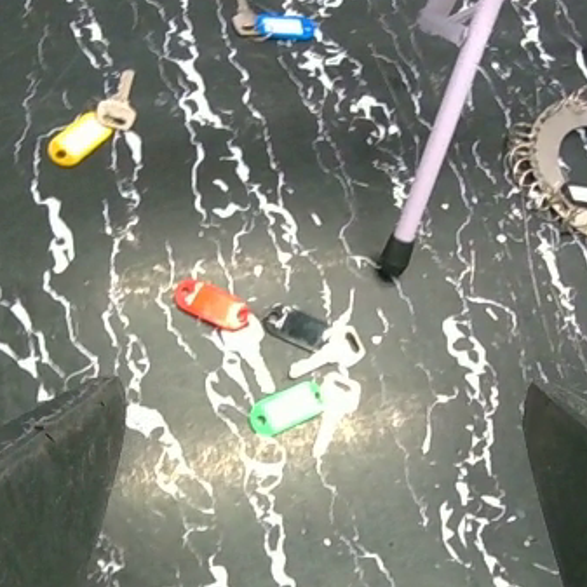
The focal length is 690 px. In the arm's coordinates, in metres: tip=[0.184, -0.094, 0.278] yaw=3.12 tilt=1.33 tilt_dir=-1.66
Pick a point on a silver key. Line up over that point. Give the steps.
Silver key: at (342, 350)
Going straight down, the gripper lands at: (196, 544)
Offset right in the image ≈ 0.081 m
Offset up in the image ≈ 0.123 m
Image right, in the arm's axes = (cos(yaw), sin(yaw)) = (cos(3.12), sin(3.12)) = (-1.000, 0.022)
Image up, in the arm's axes = (-sin(yaw), cos(yaw)) = (-0.022, -1.000)
Move = offset right · image right + offset up · image up = 0.081 · (-1.000, 0.022) + 0.123 · (-0.022, -1.000) = (-0.084, -0.121) m
New position = tip + move = (0.184, -0.094) + (-0.084, -0.121) = (0.100, -0.215) m
Distance to move = √((-0.084)² + (-0.121)²) = 0.147 m
Lined up already (within 0.02 m)? 0.147 ≥ 0.02, so no
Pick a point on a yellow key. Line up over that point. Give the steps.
Yellow key: at (84, 134)
Going straight down, the gripper lands at: (196, 544)
Offset right in the image ≈ -0.099 m
Offset up in the image ≈ 0.255 m
Image right, in the arm's axes = (cos(yaw), sin(yaw)) = (cos(3.12), sin(3.12)) = (-1.000, 0.022)
Image up, in the arm's axes = (-sin(yaw), cos(yaw)) = (-0.022, -1.000)
Move = offset right · image right + offset up · image up = -0.099 · (-1.000, 0.022) + 0.255 · (-0.022, -1.000) = (0.093, -0.257) m
New position = tip + move = (0.184, -0.094) + (0.093, -0.257) = (0.277, -0.351) m
Distance to move = √(0.093² + (-0.257)²) = 0.273 m
Lined up already (within 0.02 m)? 0.273 ≥ 0.02, so no
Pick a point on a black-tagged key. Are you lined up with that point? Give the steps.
Black-tagged key: at (288, 324)
Going straight down, the gripper lands at: (196, 544)
Offset right in the image ≈ 0.045 m
Offset up in the image ≈ 0.136 m
Image right, in the arm's axes = (cos(yaw), sin(yaw)) = (cos(3.12), sin(3.12)) = (-1.000, 0.022)
Image up, in the arm's axes = (-sin(yaw), cos(yaw)) = (-0.022, -1.000)
Move = offset right · image right + offset up · image up = 0.045 · (-1.000, 0.022) + 0.136 · (-0.022, -1.000) = (-0.048, -0.135) m
New position = tip + move = (0.184, -0.094) + (-0.048, -0.135) = (0.136, -0.229) m
Distance to move = √((-0.048)² + (-0.135)²) = 0.143 m
Lined up (within 0.02 m)? 0.143 ≥ 0.02, so no
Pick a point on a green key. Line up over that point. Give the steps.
Green key: at (293, 404)
Going straight down, the gripper lands at: (196, 544)
Offset right in the image ≈ 0.050 m
Offset up in the image ≈ 0.083 m
Image right, in the arm's axes = (cos(yaw), sin(yaw)) = (cos(3.12), sin(3.12)) = (-1.000, 0.022)
Image up, in the arm's axes = (-sin(yaw), cos(yaw)) = (-0.022, -1.000)
Move = offset right · image right + offset up · image up = 0.050 · (-1.000, 0.022) + 0.083 · (-0.022, -1.000) = (-0.052, -0.082) m
New position = tip + move = (0.184, -0.094) + (-0.052, -0.082) = (0.132, -0.176) m
Distance to move = √((-0.052)² + (-0.082)²) = 0.097 m
Lined up already (within 0.02 m)? 0.097 ≥ 0.02, so no
